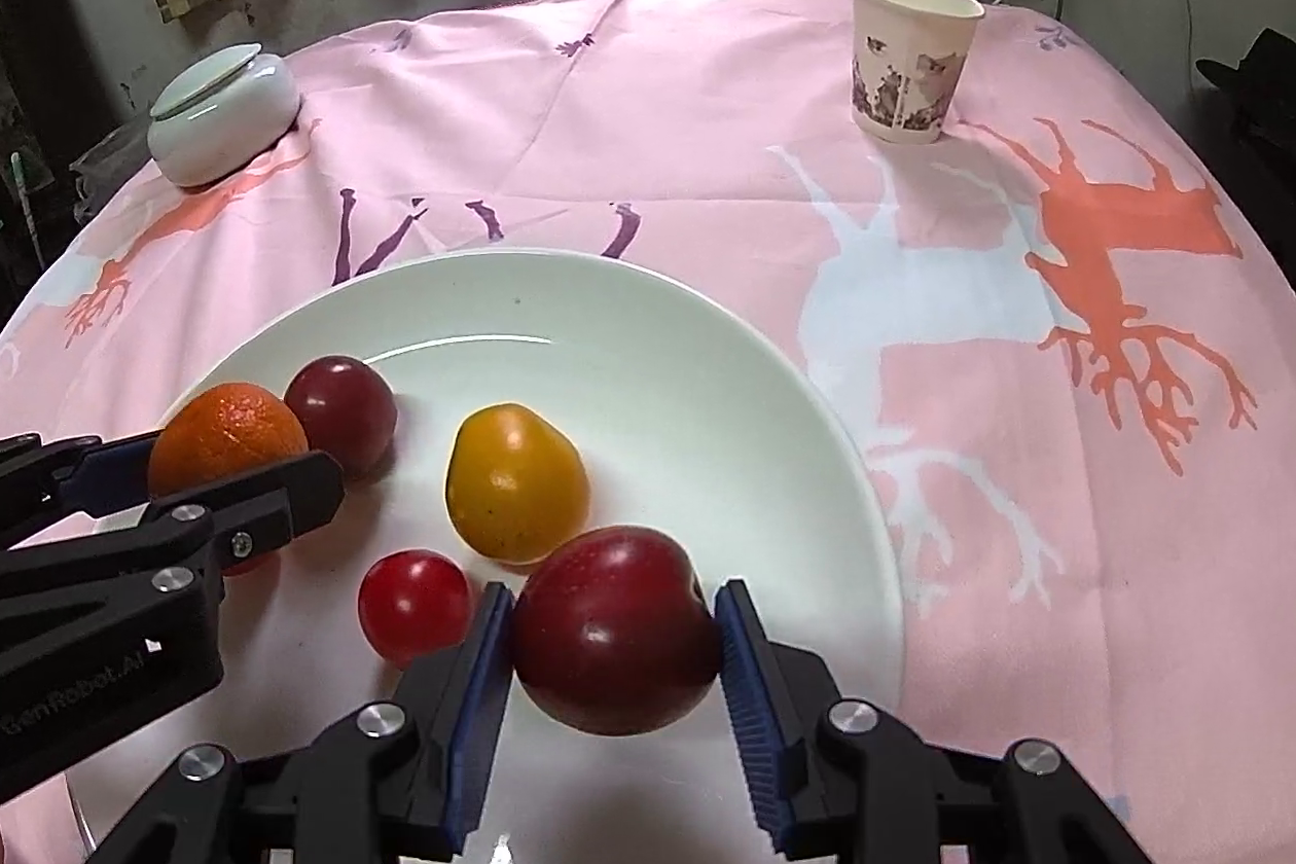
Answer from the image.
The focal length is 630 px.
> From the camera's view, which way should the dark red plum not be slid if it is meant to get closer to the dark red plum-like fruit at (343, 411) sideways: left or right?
Right.
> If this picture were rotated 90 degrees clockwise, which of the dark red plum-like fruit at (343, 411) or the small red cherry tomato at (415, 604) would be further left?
The small red cherry tomato.
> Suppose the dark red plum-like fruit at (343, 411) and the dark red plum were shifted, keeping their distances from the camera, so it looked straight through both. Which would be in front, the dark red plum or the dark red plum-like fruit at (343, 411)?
The dark red plum.
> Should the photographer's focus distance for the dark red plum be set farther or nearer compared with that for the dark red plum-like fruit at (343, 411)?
Nearer.
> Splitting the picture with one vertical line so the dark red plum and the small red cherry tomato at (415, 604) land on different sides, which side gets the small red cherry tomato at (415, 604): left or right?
Left.
